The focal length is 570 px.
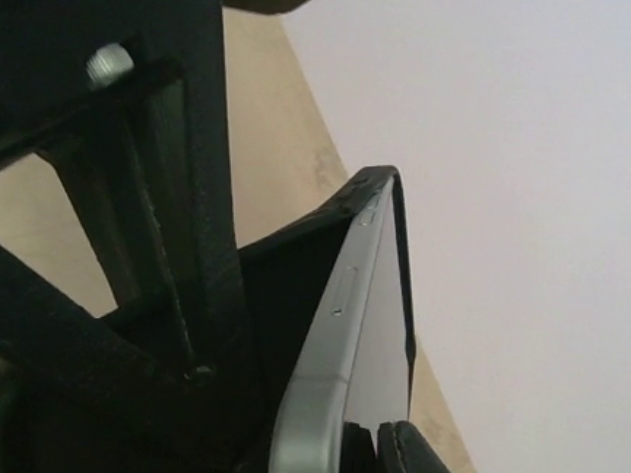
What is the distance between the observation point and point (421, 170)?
22.39 inches

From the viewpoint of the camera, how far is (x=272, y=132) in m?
0.566

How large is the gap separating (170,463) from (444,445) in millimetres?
501

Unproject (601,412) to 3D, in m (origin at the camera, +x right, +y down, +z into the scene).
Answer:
(0.245, 0.151, 0.474)

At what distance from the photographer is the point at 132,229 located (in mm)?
100

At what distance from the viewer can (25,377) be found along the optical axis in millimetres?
71

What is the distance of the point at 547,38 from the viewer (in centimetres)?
47.9

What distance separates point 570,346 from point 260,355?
0.454m

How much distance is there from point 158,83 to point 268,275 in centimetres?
4.4

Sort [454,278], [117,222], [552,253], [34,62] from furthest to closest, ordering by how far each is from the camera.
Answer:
[454,278] > [552,253] > [117,222] > [34,62]

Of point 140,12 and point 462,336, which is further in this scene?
point 462,336

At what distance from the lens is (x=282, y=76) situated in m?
0.624

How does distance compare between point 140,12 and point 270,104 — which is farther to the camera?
point 270,104

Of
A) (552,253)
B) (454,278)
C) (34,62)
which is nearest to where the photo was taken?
(34,62)

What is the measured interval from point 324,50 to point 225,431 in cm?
59.1

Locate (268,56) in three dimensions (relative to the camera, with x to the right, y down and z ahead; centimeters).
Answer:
(-5.0, -19.3, 62.2)

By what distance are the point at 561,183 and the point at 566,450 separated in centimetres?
23.8

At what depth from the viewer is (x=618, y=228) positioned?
45.3 centimetres

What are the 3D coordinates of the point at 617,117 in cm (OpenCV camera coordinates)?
(24.0, -9.5, 44.8)

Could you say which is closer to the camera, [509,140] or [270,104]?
[509,140]

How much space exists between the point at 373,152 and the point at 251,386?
20.65 inches

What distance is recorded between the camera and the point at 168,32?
0.265 feet

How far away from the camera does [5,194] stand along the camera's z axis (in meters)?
0.349
